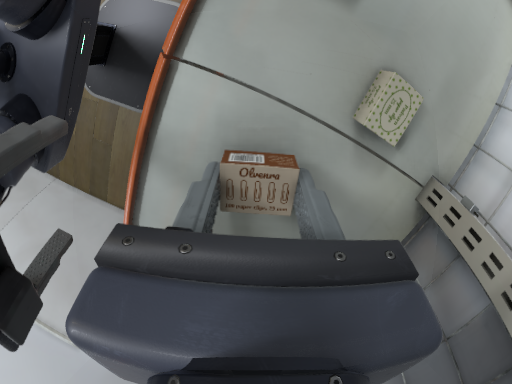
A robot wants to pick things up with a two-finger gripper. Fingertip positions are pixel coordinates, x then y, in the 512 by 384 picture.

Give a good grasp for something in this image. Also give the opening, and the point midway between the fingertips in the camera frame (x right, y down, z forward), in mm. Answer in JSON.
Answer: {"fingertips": [[353, 132], [412, 82]], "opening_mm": 68, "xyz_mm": [101, -67, 155]}

